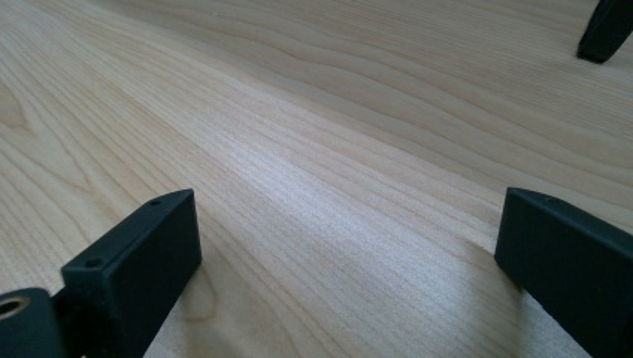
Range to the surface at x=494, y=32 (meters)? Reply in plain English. I'd say 0.167 m.
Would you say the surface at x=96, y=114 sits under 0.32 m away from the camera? Yep.
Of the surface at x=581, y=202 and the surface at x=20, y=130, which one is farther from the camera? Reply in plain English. The surface at x=20, y=130 is the farther one.
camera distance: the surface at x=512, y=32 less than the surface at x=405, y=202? Nope.
